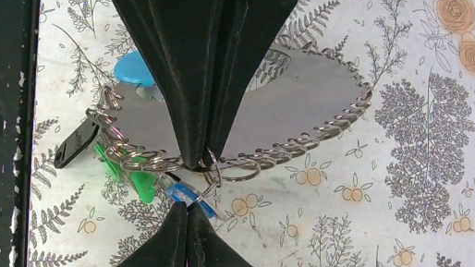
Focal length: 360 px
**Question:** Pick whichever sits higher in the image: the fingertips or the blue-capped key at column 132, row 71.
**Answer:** the blue-capped key at column 132, row 71

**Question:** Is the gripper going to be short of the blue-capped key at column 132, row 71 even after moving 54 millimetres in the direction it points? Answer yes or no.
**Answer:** yes

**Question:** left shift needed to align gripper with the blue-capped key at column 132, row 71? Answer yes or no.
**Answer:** yes

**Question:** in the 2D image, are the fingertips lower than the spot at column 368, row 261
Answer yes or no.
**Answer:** no

